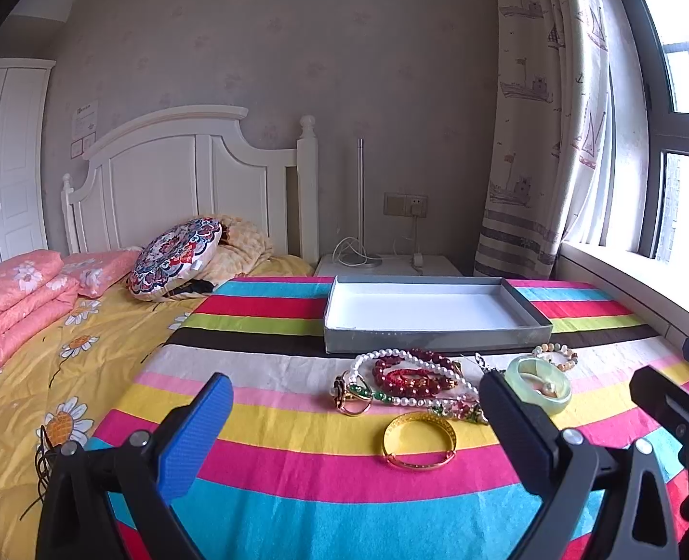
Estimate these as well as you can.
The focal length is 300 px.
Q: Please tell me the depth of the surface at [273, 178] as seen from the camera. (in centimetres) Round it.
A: 110 cm
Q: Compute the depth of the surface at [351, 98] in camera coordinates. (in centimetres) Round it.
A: 100 cm
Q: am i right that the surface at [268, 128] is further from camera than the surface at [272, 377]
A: Yes
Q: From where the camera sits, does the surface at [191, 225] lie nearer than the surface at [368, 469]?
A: No
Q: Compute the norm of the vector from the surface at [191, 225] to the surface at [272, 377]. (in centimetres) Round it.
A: 82 cm
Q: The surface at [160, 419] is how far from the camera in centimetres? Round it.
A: 22 cm
